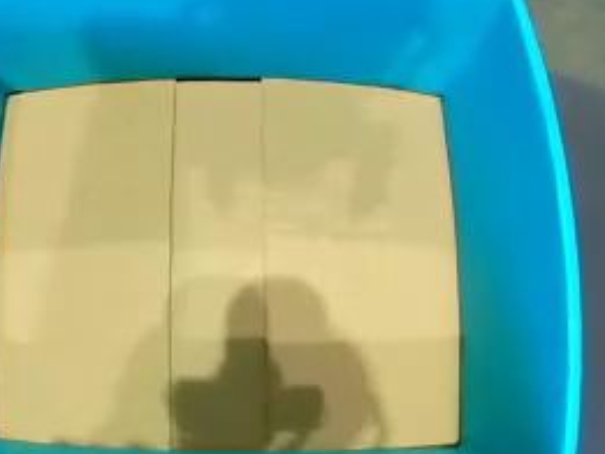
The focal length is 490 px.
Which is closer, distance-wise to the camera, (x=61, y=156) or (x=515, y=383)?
(x=515, y=383)

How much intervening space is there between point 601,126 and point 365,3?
0.290m

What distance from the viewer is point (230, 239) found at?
34.3 centimetres

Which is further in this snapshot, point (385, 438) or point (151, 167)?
point (151, 167)

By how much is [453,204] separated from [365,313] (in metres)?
0.112

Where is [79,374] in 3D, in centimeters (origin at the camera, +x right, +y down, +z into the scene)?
(-15.7, 10.0, 30.9)

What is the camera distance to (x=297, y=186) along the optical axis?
0.357 metres

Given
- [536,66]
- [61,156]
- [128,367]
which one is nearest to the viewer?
[536,66]

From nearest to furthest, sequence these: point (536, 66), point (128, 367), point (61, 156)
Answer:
point (536, 66) < point (128, 367) < point (61, 156)

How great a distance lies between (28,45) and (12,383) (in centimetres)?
24.8

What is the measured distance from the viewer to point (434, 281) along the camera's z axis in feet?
1.158

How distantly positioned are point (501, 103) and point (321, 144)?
13.7cm

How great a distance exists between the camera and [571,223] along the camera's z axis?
23.2 cm

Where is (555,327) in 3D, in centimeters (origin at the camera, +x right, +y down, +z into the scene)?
(13.4, 4.5, 23.0)

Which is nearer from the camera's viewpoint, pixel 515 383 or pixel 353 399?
pixel 515 383

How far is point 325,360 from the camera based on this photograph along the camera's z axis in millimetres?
330

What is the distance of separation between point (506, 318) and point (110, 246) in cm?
27.2

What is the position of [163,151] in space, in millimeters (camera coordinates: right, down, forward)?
(-101, -59, 352)

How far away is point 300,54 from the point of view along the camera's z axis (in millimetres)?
344

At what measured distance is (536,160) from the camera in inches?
9.99

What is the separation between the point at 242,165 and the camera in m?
0.356

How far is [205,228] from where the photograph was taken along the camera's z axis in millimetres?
343

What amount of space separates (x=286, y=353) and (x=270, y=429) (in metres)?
0.055
